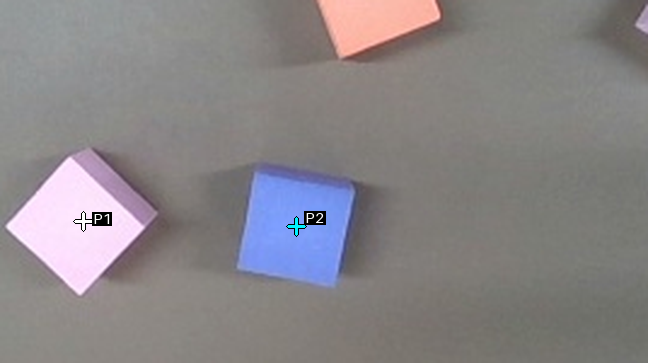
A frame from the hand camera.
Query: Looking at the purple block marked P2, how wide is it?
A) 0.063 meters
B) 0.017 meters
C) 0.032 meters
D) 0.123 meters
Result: A) 0.063 meters
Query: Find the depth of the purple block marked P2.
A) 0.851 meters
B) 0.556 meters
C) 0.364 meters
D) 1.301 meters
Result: B) 0.556 meters
